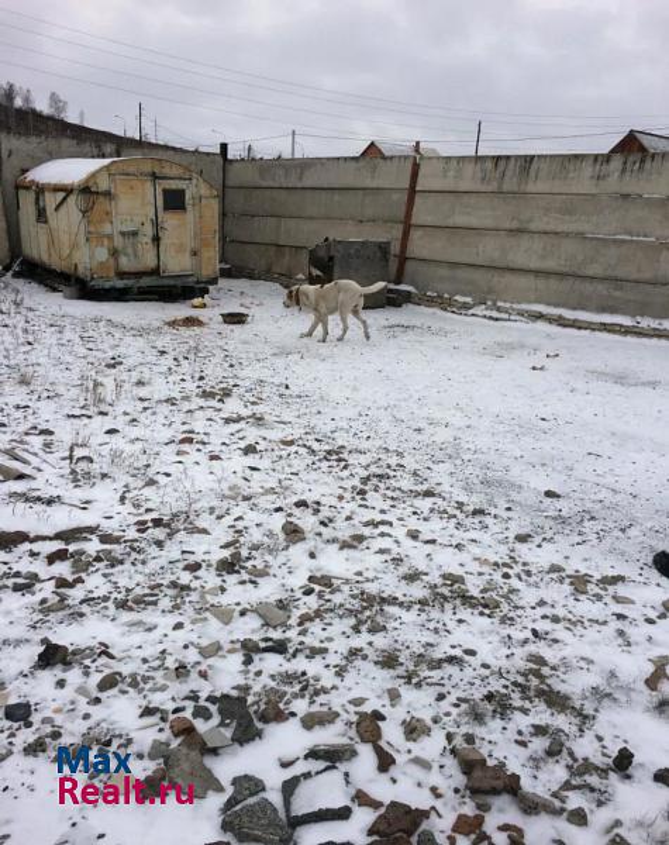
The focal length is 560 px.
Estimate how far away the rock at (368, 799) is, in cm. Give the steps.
Endpoints: (354, 791), (381, 807)
Real span ≈ 11.4 cm
Apparent span = √((381 - 354)² + (807 - 791)²) = 31 px
Depth = focal length × real span / apparent span = 560 × 11.4 / 31 = 205.9 cm
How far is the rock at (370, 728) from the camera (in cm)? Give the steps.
Endpoints: (368, 712), (368, 743)
Real span ≈ 12.7 cm
Apparent span = 743 - 712 = 31 px
Depth = focal length × real span / apparent span = 560 × 12.7 / 31 = 229.4 cm
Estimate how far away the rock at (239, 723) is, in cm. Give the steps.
Endpoints: (224, 694), (247, 743)
Real span ≈ 22.6 cm
Apparent span = √((247 - 224)² + (743 - 694)²) = 54 px
Depth = focal length × real span / apparent span = 560 × 22.6 / 54 = 234.4 cm
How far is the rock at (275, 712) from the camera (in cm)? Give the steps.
Endpoints: (258, 717), (288, 717)
Real span ≈ 12.5 cm
Apparent span = 288 - 258 = 30 px
Depth = focal length × real span / apparent span = 560 × 12.5 / 30 = 233.3 cm
